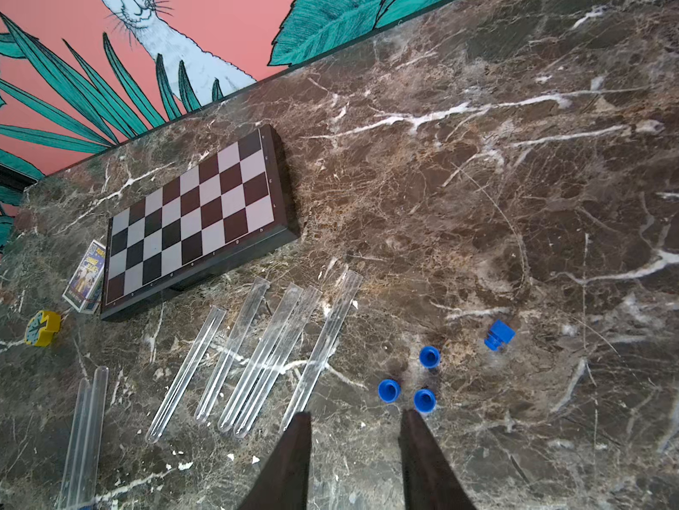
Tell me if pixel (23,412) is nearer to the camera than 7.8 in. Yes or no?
No.

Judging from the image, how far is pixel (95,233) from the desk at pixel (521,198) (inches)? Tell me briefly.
I'd say 24.2 in.

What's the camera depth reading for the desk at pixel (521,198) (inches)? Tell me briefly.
It's about 9.6 in away.

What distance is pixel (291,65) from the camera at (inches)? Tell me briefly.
Pixel (291,65) sits about 17.9 in away.

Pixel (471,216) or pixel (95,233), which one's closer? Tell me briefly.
pixel (471,216)

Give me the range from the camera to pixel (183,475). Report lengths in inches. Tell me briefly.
Estimated at 11.5 in.

